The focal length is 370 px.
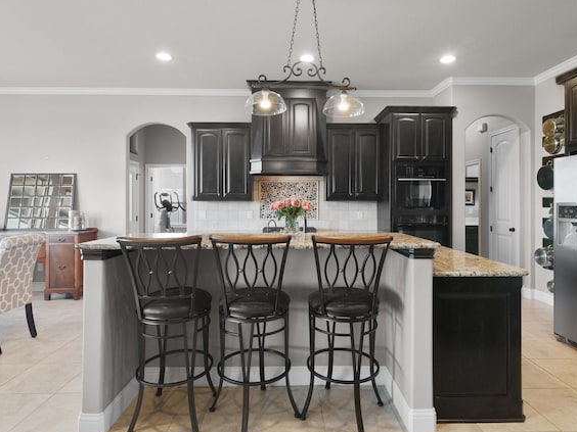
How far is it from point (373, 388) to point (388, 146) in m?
3.06

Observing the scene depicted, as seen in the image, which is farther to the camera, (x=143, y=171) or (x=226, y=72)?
(x=143, y=171)

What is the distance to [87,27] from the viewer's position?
3.33m

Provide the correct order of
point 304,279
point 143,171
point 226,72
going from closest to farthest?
point 304,279
point 226,72
point 143,171

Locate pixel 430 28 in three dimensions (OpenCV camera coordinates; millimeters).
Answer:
(1291, -1715, 3323)

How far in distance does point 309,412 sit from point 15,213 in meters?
5.01

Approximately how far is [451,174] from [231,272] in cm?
322

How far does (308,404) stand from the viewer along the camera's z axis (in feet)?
7.20

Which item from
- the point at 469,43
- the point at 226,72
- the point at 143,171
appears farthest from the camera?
the point at 143,171

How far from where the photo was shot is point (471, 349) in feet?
7.03

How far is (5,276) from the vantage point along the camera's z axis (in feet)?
10.6

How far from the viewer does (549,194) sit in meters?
4.50

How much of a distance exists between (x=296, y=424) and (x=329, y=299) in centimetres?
76

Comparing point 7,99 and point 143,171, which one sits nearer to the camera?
point 7,99

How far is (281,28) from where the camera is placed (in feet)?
10.9

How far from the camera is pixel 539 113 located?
4.64m

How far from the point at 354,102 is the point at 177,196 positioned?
5912 mm

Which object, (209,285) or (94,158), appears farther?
(94,158)

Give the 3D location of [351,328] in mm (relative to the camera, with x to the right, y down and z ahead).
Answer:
(343, 611, 2015)

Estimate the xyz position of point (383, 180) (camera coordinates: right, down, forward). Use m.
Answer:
(1.24, -0.47, 4.80)

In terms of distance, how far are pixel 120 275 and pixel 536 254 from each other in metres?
4.25

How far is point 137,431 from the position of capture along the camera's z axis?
210cm

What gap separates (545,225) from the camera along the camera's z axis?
12.5 feet
